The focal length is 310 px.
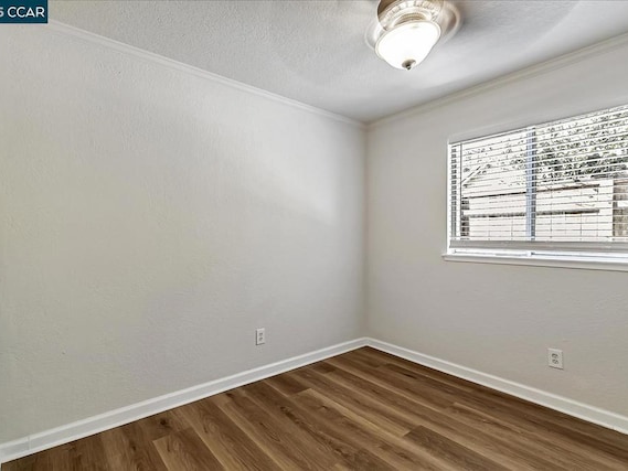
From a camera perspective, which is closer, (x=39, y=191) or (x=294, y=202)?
(x=39, y=191)

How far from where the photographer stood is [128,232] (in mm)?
1930

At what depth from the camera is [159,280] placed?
6.71ft

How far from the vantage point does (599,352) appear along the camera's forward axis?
1.98 m

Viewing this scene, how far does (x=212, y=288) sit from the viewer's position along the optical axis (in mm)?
2281

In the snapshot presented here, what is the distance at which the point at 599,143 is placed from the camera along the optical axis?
6.61 ft

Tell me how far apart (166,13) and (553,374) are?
3.23 metres

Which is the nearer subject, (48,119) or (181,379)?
(48,119)

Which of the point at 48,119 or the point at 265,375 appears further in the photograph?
the point at 265,375

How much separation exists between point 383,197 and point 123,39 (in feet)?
7.96

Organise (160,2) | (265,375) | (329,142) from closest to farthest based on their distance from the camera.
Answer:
1. (160,2)
2. (265,375)
3. (329,142)

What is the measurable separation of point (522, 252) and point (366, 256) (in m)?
1.42

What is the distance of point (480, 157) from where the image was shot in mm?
2578

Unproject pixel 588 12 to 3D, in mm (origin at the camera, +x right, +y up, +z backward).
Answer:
(1435, 1166, -1671)

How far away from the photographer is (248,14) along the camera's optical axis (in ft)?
5.42

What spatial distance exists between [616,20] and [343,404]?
278 centimetres

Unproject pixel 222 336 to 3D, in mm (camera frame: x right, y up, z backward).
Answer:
(-689, -761, -2328)

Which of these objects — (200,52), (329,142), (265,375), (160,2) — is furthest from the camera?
(329,142)

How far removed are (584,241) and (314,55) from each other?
212 cm

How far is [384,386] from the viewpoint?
2422mm

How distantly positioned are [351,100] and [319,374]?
2376mm

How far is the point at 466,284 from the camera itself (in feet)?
8.48

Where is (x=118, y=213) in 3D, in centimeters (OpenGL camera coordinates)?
(-120, 14, -190)
